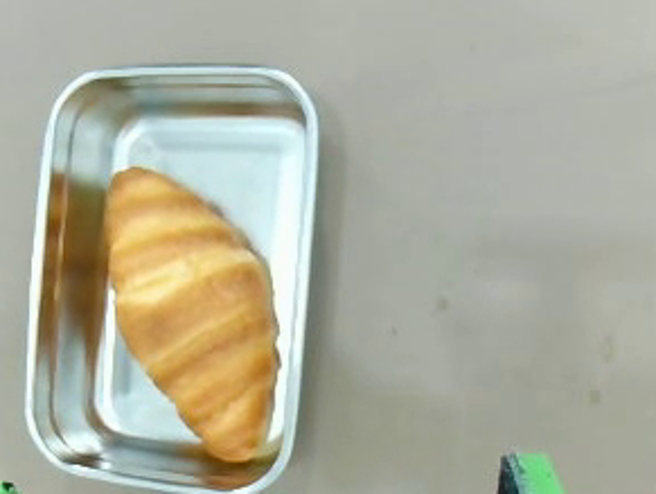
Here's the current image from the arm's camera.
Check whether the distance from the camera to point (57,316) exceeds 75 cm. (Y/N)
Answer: N
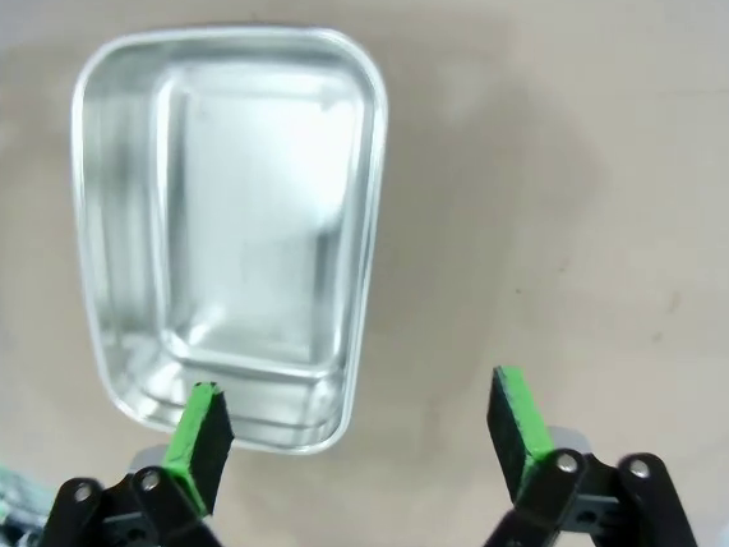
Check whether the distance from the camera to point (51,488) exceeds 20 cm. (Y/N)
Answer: Y
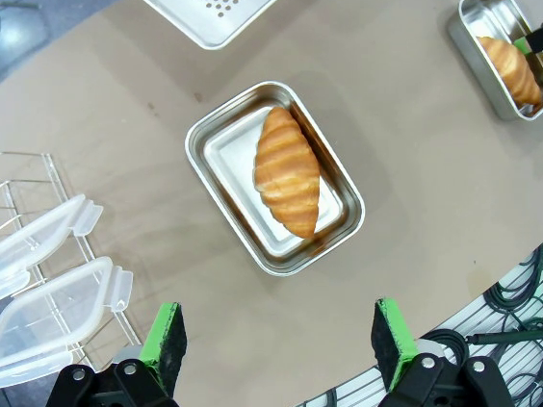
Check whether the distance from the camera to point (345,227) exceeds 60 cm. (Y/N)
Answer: N
